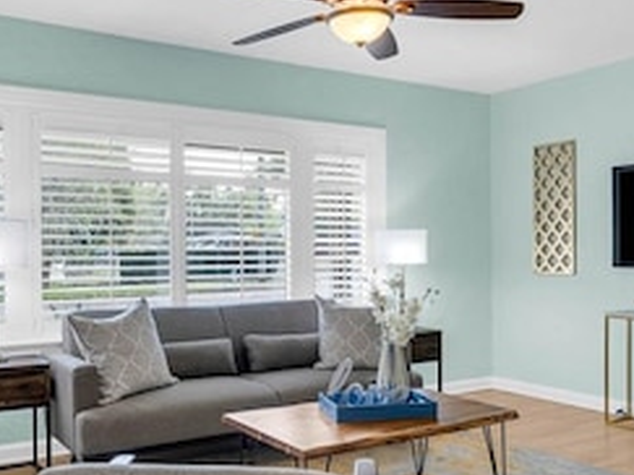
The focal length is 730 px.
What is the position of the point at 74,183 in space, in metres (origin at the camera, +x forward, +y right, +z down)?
(4.34, -1.48, -0.32)

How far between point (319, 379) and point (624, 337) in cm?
258

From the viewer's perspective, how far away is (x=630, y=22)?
463cm

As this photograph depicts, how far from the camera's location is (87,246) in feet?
14.4

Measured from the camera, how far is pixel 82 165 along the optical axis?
4354 millimetres

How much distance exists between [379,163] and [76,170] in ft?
7.93

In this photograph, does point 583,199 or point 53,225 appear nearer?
point 53,225

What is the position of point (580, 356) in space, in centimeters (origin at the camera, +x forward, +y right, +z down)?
(576, 199, 92)

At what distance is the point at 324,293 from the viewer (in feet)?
18.0

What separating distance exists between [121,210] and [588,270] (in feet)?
11.5

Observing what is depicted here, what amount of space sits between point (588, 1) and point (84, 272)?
327cm

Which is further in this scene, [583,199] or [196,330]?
[583,199]

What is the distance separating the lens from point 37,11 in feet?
13.3

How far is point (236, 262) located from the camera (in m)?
5.02

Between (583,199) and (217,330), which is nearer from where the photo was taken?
(217,330)

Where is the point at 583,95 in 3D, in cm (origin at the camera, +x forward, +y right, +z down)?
(580, 199, -106)

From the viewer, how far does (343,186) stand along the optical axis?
18.4 feet

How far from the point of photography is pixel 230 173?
5017 mm

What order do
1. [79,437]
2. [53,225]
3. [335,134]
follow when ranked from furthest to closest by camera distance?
[335,134] → [53,225] → [79,437]

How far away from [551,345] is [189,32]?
3.70 meters

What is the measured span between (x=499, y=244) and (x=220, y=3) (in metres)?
3.47

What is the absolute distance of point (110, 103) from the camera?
4455 mm

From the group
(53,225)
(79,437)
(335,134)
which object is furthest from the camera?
(335,134)
